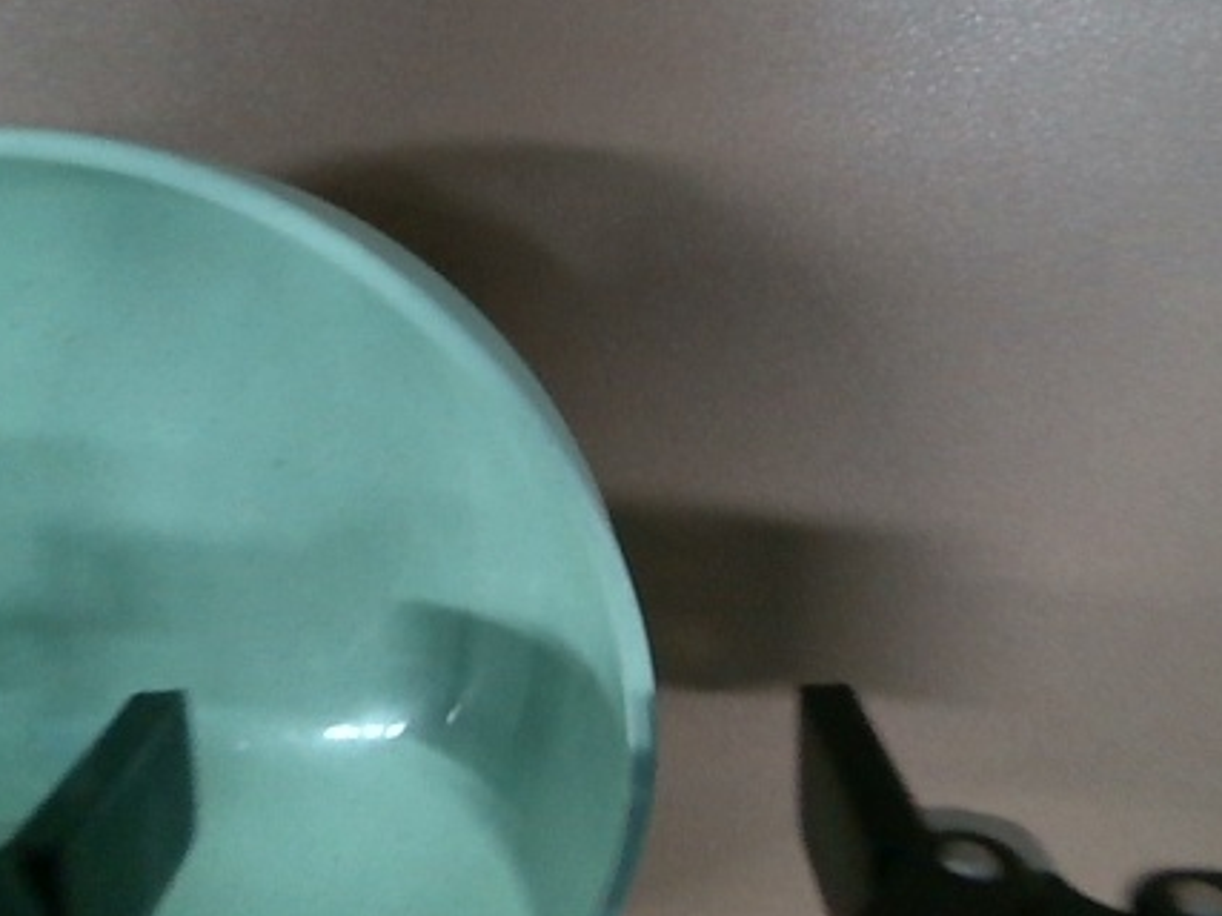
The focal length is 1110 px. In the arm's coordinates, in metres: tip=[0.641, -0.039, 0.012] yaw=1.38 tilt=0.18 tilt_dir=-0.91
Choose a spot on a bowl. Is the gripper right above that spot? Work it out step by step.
Bowl: pixel (21, 502)
Where the gripper would land: (502, 691)
Gap right in the picture ≈ -0.077 m
Gap up in the picture ≈ 0.026 m
Picture right, in the arm's axes = (cos(yaw), sin(yaw)) = (cos(1.38), sin(1.38)) = (0.190, 0.982)
Picture up, in the arm's axes = (-sin(yaw), cos(yaw)) = (-0.982, 0.190)
Move = gap right × picture right + gap up × picture up = -0.077 × (0.190, 0.982) + 0.026 × (-0.982, 0.190) = (-0.040, -0.071) m
Goal = tip + move = (0.641, -0.039) + (-0.040, -0.071) = (0.601, -0.110) m
Length of the move = √((-0.040)² + (-0.071)²) = 0.081 m
Lined up (within 0.02 m)? 0.081 ≥ 0.02, so no
